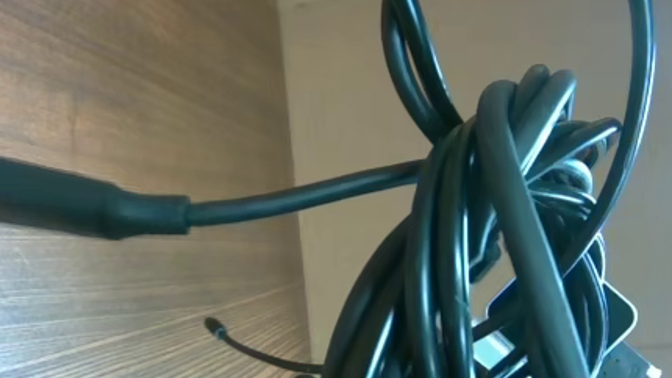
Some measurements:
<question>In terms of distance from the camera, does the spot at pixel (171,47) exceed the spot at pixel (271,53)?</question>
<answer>no</answer>
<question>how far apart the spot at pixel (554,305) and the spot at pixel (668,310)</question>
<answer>Looks like 79.2 cm.</answer>
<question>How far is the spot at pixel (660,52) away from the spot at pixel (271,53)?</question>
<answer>I'd say 60.1 cm.</answer>
